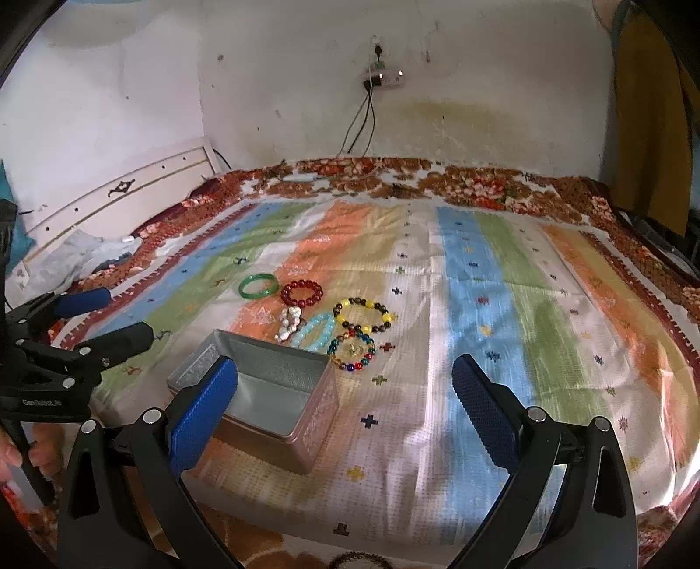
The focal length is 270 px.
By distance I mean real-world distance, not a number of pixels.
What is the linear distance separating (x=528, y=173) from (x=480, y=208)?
0.453m

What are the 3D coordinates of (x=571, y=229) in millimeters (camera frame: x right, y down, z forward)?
(731, -188, 644)

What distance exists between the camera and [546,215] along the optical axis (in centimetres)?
73.2

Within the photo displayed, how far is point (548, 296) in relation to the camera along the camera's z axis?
38.5 cm

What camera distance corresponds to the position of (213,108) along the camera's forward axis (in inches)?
42.56

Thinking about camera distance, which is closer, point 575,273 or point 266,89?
point 575,273

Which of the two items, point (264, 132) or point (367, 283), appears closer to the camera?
point (367, 283)

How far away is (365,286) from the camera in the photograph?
0.438 meters

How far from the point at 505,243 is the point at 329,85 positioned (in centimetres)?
97.5

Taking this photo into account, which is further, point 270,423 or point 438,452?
point 270,423

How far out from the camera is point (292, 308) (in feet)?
1.300

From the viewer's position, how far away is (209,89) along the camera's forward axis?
101.6cm

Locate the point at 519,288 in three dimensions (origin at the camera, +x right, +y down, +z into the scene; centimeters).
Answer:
(30.3, 0.3, 41.0)

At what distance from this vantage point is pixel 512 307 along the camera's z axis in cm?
37.3

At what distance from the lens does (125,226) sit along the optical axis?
76.4cm

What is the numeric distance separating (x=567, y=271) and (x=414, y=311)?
1.300 ft

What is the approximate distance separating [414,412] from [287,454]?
0.130 meters
